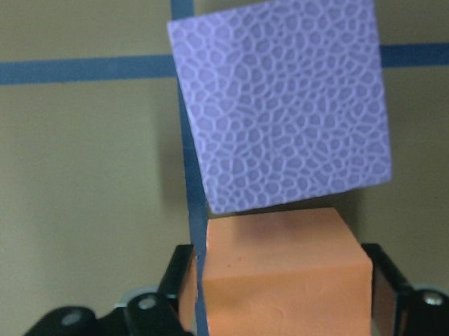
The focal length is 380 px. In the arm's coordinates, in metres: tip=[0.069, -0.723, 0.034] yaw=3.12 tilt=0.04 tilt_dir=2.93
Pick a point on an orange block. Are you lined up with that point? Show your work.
Orange block: at (288, 273)
Spot straight below the gripper: (278, 259)
Error right in the image: about 0.001 m
Error up in the image: about 0.008 m (measured in the arm's xy plane; from this camera angle, the point appears below the landing spot)
Image right, in the arm's axes = (cos(yaw), sin(yaw)) = (cos(3.12), sin(3.12)) = (-1.000, 0.022)
Image up, in the arm's axes = (-sin(yaw), cos(yaw)) = (-0.022, -1.000)
Move = error right * image right + error up * image up = 0.001 * (-1.000, 0.022) + 0.008 * (-0.022, -1.000) = (-0.001, -0.008) m
Target = tip + move = (0.069, -0.723) + (-0.001, -0.008) = (0.068, -0.731) m
Distance to move = sqrt((-0.001)^2 + (-0.008)^2) = 0.008 m
Lined up (within 0.02 m)? 0.008 < 0.02, so yes
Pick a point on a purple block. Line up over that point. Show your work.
Purple block: at (281, 75)
Spot straight below the gripper: (278, 259)
Error right in the image: about -0.002 m
Error up in the image: about 0.074 m
Image right, in the arm's axes = (cos(yaw), sin(yaw)) = (cos(3.12), sin(3.12)) = (-1.000, 0.022)
Image up, in the arm's axes = (-sin(yaw), cos(yaw)) = (-0.022, -1.000)
Move = error right * image right + error up * image up = -0.002 * (-1.000, 0.022) + 0.074 * (-0.022, -1.000) = (0.000, -0.074) m
Target = tip + move = (0.069, -0.723) + (0.000, -0.074) = (0.069, -0.797) m
Distance to move = sqrt(0.000^2 + (-0.074)^2) = 0.074 m
Lined up before the move (within 0.02 m)? 0.074 >= 0.02, so no
